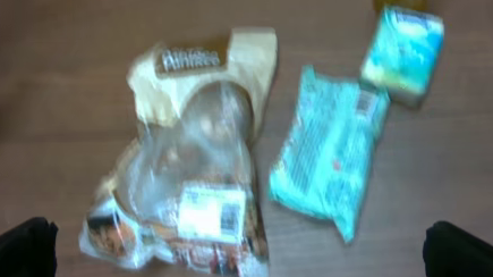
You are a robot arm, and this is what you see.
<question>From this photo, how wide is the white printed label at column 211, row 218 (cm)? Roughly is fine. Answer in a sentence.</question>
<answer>Width-wise, the white printed label at column 211, row 218 comes in at 5 centimetres.</answer>
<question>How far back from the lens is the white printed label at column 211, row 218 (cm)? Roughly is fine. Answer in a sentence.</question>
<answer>In this image, the depth of the white printed label at column 211, row 218 is roughly 28 centimetres.</answer>
